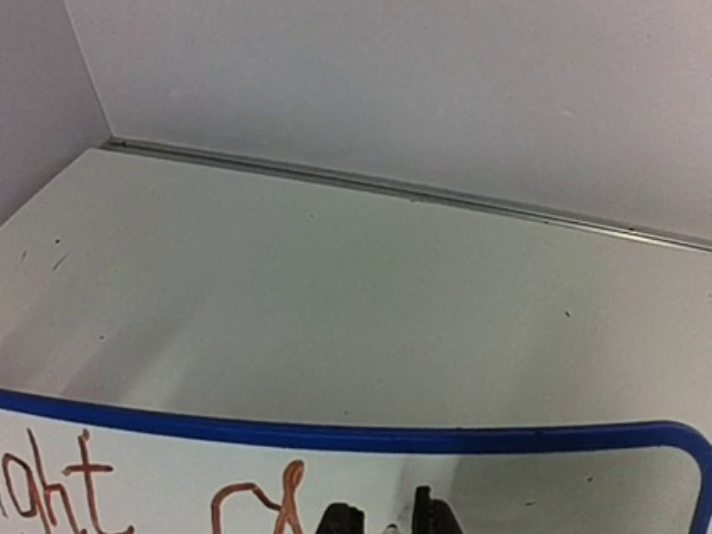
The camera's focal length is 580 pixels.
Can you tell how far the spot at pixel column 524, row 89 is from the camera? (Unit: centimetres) 45.6
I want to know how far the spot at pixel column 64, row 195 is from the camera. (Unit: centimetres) 65.1
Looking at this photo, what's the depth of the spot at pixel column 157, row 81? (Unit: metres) 0.652
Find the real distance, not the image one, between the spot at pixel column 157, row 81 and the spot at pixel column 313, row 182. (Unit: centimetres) 24.8
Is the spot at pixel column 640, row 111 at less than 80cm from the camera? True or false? true
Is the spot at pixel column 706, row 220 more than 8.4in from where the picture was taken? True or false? true
